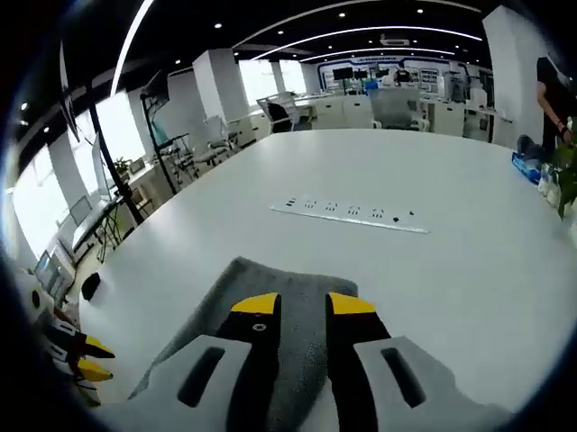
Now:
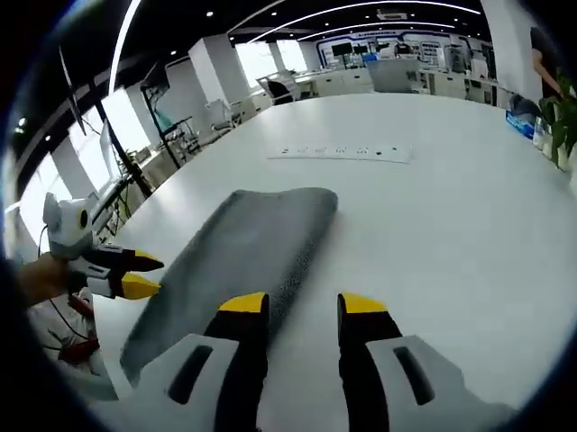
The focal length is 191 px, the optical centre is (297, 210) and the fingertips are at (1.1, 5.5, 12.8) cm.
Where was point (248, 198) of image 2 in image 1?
[253, 273]
